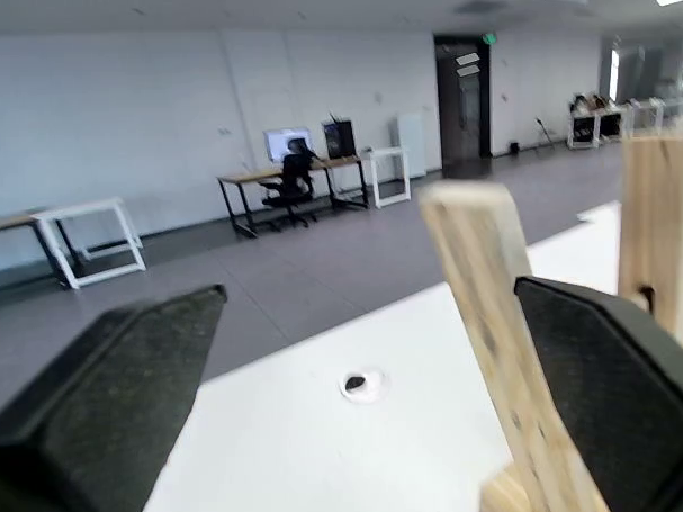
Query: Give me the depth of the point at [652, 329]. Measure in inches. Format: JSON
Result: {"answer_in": 2.3}
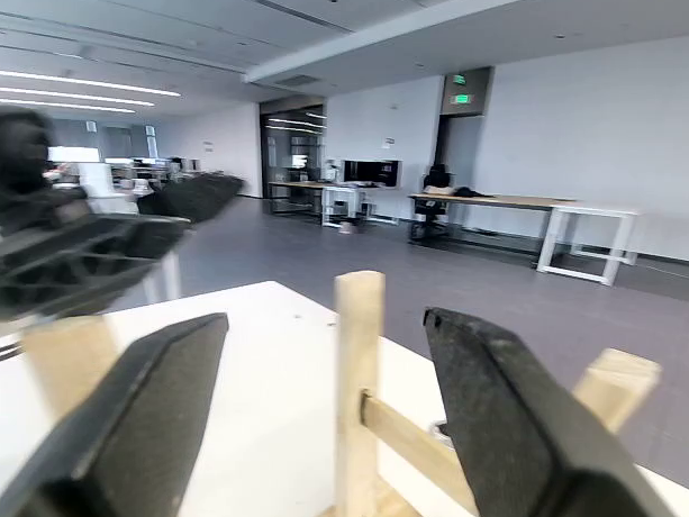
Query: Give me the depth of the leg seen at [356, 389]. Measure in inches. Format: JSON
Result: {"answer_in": 8.4}
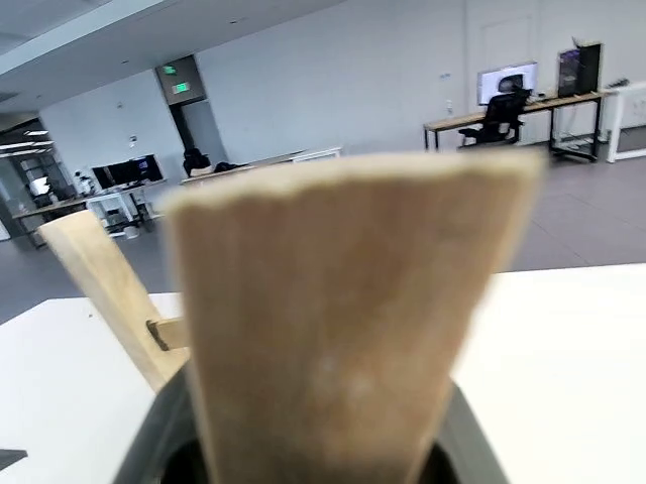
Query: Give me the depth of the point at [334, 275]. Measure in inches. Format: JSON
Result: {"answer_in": 1.9}
